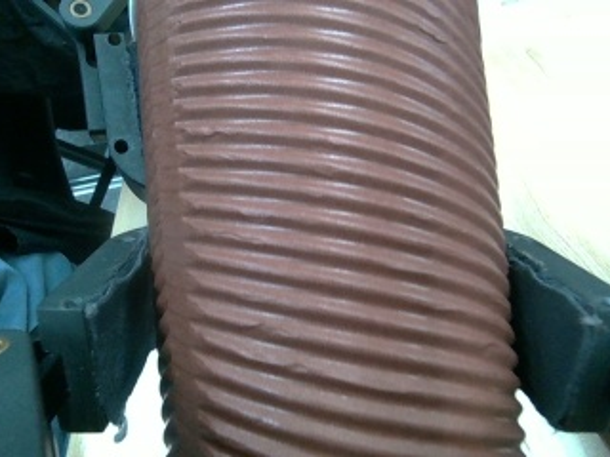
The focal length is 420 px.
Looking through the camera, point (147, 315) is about 8.1 cm away.
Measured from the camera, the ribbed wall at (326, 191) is 5.9 cm away.
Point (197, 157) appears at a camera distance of 6.4 cm.
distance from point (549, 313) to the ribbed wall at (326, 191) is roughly 4.5 cm
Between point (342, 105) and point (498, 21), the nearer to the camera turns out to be point (342, 105).
